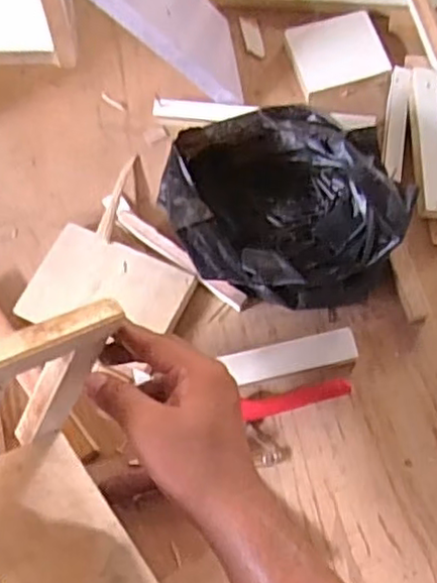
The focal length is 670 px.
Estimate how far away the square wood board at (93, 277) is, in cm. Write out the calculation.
Edges: (38, 266), (174, 325)
Real size: about 12.9 cm
Size in pixels = sqrt((174 - 38)^2 + (325 - 266)^2) = 148 px
Distance = focal length * real size / size in pixels = 670 * 12.9 / 148 = 58.4 cm
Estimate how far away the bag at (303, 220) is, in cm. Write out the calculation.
Edges: (158, 201), (415, 201)
Real size: about 21.8 cm
Size in pixels = 415 - 158 = 257 px
Distance = focal length * real size / size in pixels = 670 * 21.8 / 257 = 56.8 cm
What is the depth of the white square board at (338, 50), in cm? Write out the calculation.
Edges: (293, 65), (379, 36)
Real size: about 9.1 cm
Size in pixels = sqrt((379 - 293)^2 + (65 - 36)^2) = 91 px
Distance = focal length * real size / size in pixels = 670 * 9.1 / 91 = 67.0 cm
